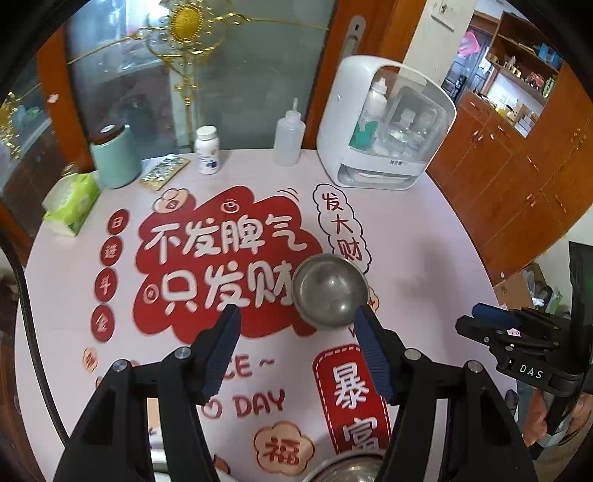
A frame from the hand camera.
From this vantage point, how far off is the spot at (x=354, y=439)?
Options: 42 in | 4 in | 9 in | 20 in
9 in
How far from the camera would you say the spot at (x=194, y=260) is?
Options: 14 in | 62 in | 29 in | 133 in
14 in
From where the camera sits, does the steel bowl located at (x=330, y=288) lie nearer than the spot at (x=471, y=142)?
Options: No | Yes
Yes
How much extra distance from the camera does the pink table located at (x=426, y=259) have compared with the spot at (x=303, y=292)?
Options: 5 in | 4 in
5 in
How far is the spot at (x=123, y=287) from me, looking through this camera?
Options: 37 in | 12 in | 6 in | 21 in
12 in
